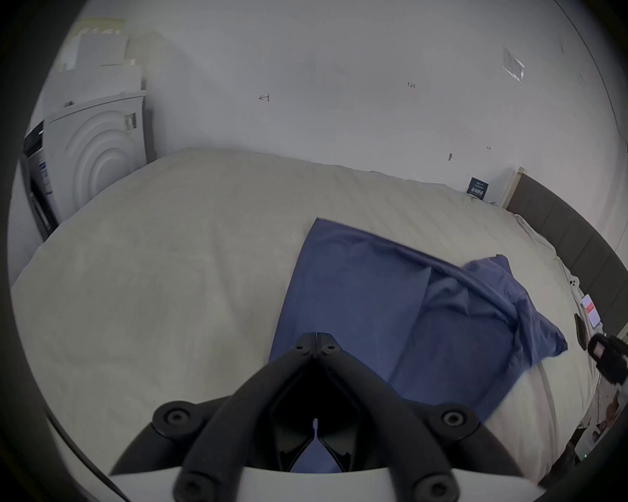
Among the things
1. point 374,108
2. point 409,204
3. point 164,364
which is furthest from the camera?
point 374,108

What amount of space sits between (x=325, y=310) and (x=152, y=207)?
433mm

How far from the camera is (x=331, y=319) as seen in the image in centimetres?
23.7

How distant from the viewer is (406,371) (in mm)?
190

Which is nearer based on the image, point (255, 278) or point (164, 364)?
point (164, 364)

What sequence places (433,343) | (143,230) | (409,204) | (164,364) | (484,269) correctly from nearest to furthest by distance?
(164,364) < (433,343) < (143,230) < (484,269) < (409,204)

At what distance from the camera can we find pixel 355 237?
0.363 meters

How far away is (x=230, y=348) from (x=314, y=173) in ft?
1.981

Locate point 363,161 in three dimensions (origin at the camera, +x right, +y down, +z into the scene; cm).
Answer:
(23.5, -42.6, 88.4)

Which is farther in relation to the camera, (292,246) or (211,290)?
(292,246)

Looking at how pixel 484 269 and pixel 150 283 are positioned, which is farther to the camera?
pixel 484 269

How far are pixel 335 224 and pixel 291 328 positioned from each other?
0.233 meters

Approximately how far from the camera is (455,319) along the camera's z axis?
0.251 meters

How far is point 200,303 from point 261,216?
218 mm

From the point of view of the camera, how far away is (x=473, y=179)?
2.993 feet

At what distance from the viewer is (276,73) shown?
2.058 feet

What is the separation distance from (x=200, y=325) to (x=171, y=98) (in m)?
1.086

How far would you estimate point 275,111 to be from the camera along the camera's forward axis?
2.429 ft

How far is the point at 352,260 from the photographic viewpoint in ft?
1.048

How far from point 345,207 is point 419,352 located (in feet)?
1.199

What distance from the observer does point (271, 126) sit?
78.1cm

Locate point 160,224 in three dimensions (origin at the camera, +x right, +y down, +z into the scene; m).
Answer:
(-0.297, -0.049, 0.318)

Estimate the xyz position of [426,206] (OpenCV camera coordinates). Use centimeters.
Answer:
(38.2, -14.9, 60.6)
